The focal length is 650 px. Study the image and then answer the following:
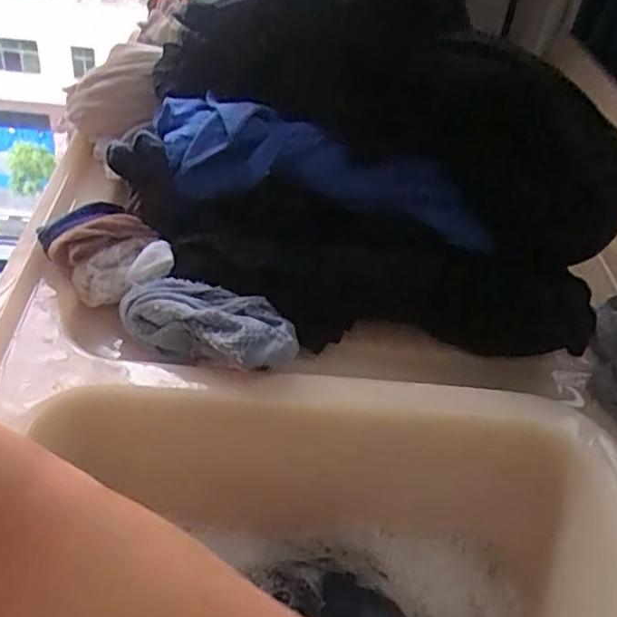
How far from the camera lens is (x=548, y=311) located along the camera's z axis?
51.2cm

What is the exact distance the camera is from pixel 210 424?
1.435ft

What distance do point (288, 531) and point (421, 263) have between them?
22.3 cm

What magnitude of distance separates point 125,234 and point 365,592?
30.3 centimetres

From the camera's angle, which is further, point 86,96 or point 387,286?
point 86,96

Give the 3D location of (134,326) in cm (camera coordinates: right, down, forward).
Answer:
(-11.8, 1.2, 44.4)

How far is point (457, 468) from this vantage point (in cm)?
46.1

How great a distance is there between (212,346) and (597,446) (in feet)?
0.852

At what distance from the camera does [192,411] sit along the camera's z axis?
1.416 feet

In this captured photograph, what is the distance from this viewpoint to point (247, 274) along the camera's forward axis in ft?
1.622

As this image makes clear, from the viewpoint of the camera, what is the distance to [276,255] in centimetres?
48.6

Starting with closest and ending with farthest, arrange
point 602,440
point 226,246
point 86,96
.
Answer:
point 602,440, point 226,246, point 86,96

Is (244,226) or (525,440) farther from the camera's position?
(244,226)

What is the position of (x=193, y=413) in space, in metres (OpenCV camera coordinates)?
(-0.076, 0.070, 0.432)

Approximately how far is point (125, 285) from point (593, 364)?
0.363m

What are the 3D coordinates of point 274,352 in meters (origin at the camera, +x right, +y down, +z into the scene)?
(-0.022, 0.030, 0.434)

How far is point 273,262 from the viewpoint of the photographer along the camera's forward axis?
0.485 meters

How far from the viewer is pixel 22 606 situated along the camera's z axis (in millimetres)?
252

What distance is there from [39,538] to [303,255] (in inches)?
11.31

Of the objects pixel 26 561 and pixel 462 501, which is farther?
pixel 462 501

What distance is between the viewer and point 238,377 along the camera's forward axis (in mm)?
441

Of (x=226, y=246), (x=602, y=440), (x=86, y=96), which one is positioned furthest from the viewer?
(x=86, y=96)
